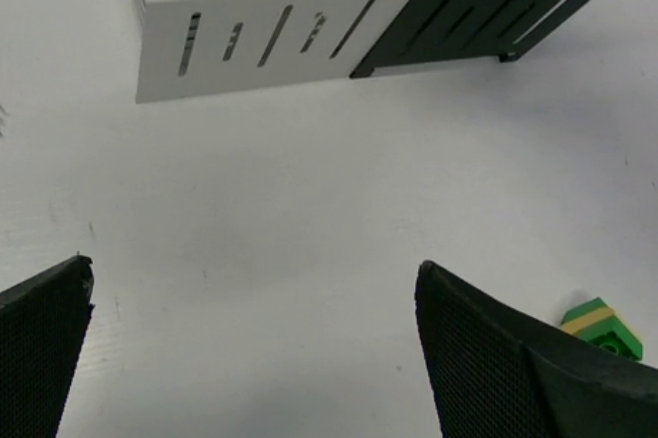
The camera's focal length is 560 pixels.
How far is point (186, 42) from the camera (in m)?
0.370
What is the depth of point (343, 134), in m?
0.476
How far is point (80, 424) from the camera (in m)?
0.356
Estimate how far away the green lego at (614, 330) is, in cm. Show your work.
Actual size ≈ 6.0 cm
Opposite edges: (571, 309), (641, 344)
Size in pixels = √((641 − 571)² + (344 − 309)²) = 78 px
Depth = focal length × actual size / size in pixels = 560 × 6.0 / 78 = 43.1 cm
